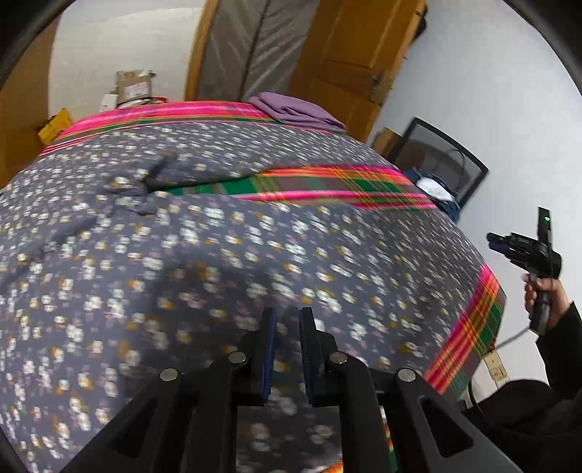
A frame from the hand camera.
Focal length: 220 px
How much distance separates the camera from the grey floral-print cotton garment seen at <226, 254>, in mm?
Its depth is about 152 millimeters.
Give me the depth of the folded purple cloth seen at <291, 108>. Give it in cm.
Looks like 46.1 centimeters.
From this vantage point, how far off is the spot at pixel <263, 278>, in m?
I'd say 0.149 meters.
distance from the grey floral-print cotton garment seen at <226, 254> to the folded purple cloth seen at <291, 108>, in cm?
That's roughly 47.7 centimeters.
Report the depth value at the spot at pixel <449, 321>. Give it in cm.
I'd say 17.2 centimeters.
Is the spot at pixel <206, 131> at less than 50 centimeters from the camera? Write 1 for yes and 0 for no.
1
